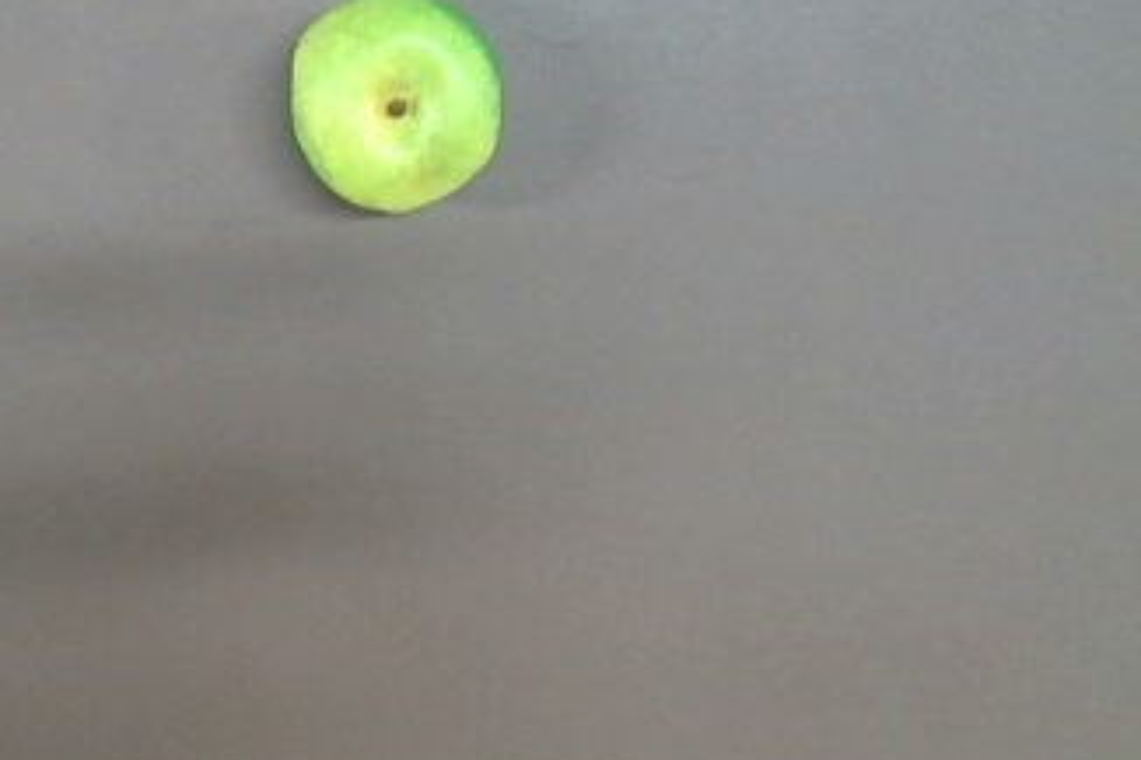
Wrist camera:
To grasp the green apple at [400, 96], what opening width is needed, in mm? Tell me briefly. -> Width-wise, the green apple at [400, 96] comes in at 72 millimeters.
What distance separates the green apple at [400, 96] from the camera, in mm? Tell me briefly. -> The green apple at [400, 96] appears at a camera distance of 463 millimeters.
